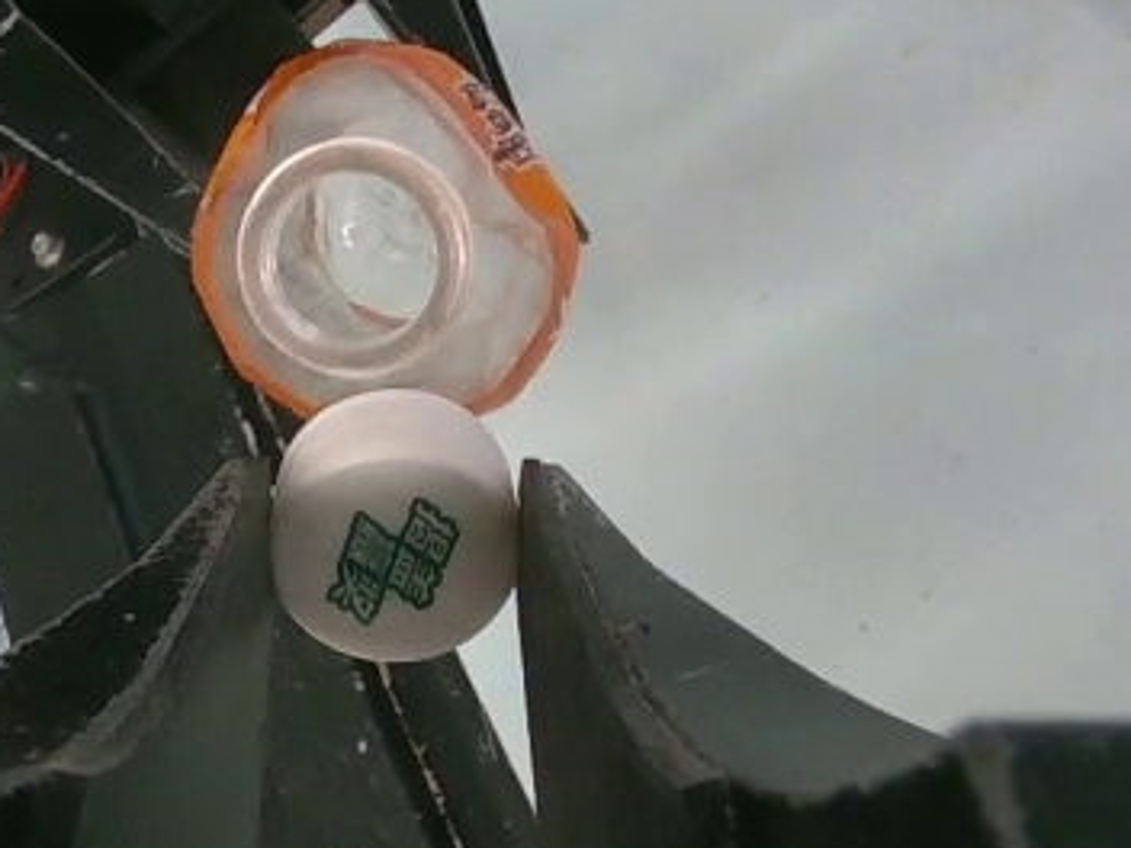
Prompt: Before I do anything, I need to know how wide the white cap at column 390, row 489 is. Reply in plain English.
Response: My estimate is 2.2cm.

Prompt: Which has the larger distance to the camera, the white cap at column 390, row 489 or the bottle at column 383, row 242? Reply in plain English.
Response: The bottle is farther.

